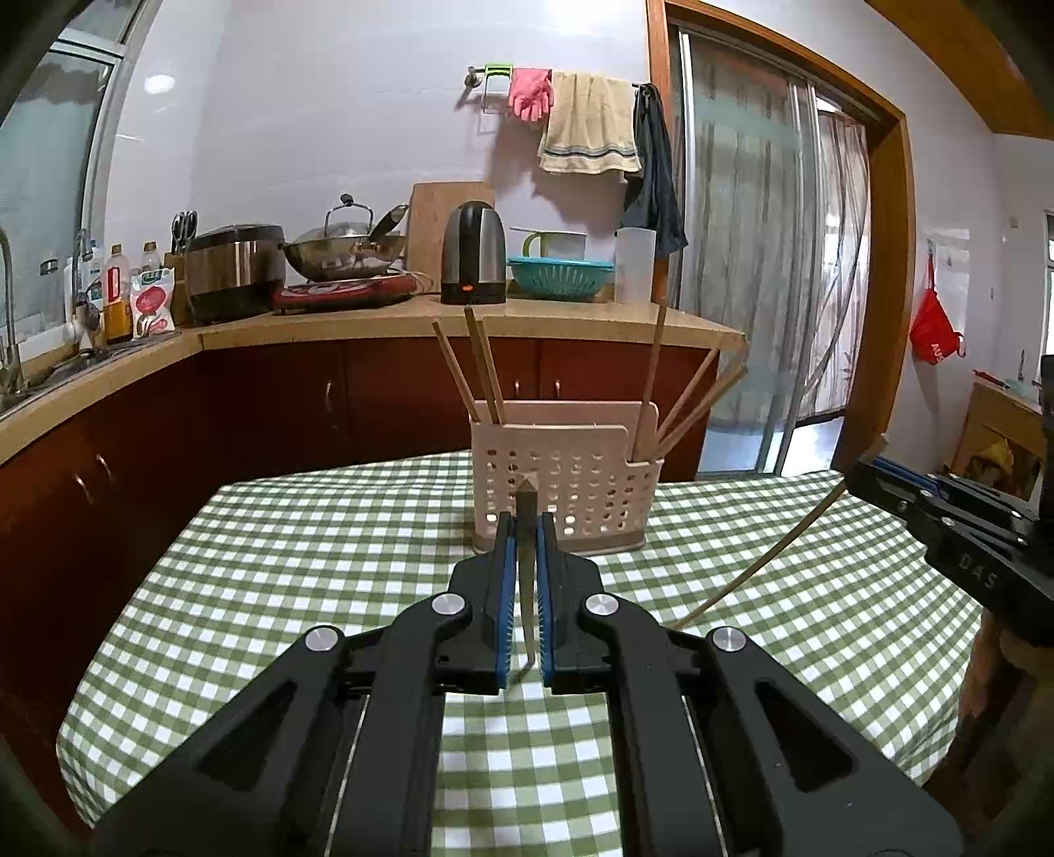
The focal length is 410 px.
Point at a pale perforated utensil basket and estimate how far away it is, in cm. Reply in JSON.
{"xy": [572, 447], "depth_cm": 34.8}
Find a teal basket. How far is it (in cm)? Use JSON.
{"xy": [543, 278], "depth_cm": 94.9}
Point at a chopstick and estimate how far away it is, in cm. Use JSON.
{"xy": [444, 343], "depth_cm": 29.5}
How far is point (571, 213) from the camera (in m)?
1.122
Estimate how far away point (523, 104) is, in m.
0.873
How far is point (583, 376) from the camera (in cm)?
73.9
